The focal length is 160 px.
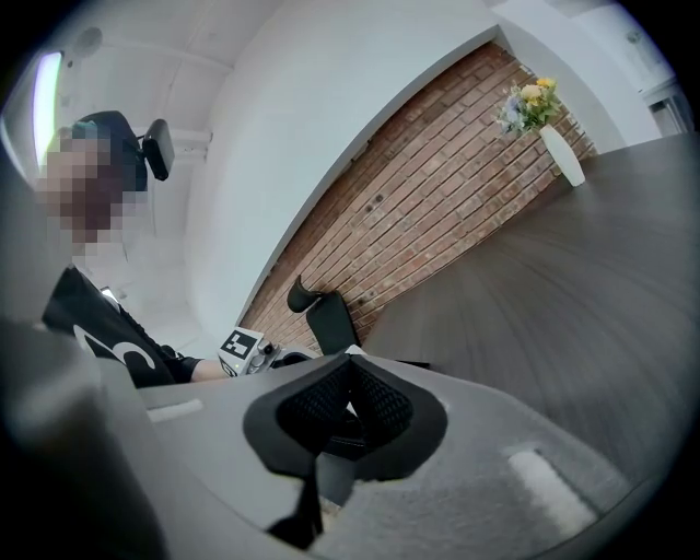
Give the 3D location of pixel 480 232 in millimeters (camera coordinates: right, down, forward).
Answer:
(530, -185, 563)

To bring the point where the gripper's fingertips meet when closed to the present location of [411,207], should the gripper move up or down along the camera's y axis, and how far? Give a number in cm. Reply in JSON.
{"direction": "up", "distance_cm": 35.8}

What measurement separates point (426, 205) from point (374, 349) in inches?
23.82

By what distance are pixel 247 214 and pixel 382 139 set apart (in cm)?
91.7

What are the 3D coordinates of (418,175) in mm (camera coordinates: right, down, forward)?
(282, -429, 602)

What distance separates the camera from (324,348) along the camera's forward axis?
1.031 m

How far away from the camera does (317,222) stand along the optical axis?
2.935 ft

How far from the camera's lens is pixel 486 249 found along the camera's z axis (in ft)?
1.597

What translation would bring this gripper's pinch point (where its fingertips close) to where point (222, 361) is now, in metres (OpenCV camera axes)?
(-0.206, 0.086, 0.109)

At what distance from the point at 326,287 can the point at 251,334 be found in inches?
29.62

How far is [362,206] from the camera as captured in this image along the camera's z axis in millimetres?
755

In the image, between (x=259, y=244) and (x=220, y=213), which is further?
(x=220, y=213)

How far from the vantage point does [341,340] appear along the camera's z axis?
0.845 m

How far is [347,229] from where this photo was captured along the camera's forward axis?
0.830 metres

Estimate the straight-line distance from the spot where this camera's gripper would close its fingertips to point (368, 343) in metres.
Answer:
0.523

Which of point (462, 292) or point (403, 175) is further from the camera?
point (403, 175)

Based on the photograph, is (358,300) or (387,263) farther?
(358,300)

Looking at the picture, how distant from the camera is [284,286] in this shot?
3.952 ft

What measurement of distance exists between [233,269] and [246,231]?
0.463 meters

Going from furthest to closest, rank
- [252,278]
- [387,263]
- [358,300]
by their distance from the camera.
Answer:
[252,278] → [358,300] → [387,263]

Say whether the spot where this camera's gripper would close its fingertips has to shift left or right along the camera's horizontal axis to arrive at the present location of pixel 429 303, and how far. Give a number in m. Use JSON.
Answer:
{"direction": "right", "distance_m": 0.265}

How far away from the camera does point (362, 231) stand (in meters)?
0.798

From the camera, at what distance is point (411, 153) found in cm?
58.0

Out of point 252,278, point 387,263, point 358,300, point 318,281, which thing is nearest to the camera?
point 387,263

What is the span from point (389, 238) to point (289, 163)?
0.630 m

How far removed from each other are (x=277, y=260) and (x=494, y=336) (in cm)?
123.7

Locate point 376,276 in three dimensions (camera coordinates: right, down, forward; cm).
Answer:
(13.2, -0.7, 84.3)
